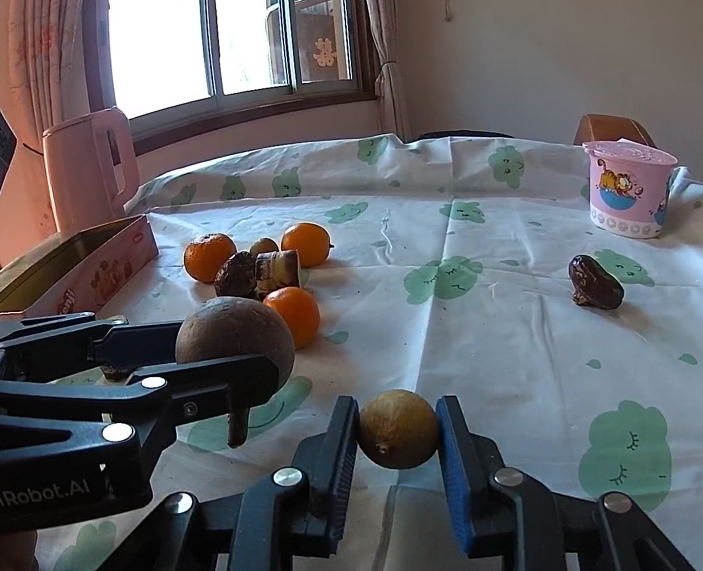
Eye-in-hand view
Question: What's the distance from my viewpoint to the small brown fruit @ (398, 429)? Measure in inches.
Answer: About 3.9 inches

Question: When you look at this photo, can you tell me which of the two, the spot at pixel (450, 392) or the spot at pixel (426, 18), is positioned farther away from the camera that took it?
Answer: The spot at pixel (426, 18)

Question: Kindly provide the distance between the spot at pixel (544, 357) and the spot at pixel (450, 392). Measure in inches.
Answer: About 2.3 inches

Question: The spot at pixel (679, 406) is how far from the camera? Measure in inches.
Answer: About 4.6 inches

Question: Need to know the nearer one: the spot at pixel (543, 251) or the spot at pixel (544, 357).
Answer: The spot at pixel (544, 357)

